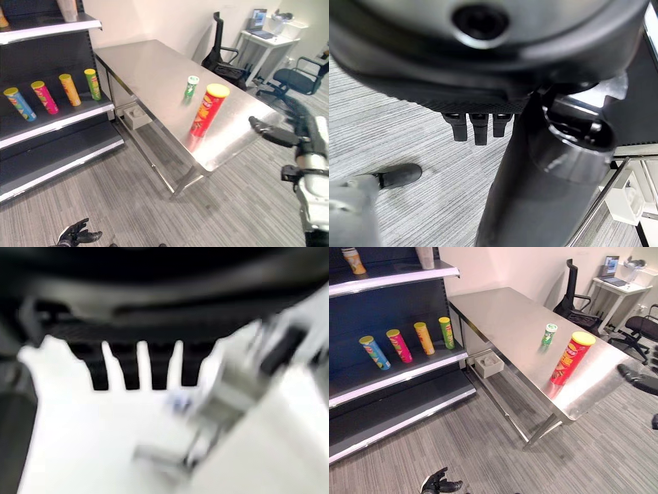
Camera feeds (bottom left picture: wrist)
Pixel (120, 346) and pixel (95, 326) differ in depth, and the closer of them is pixel (95, 326).
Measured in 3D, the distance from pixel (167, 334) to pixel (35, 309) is 0.035 meters.
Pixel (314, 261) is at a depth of 0.057 meters.
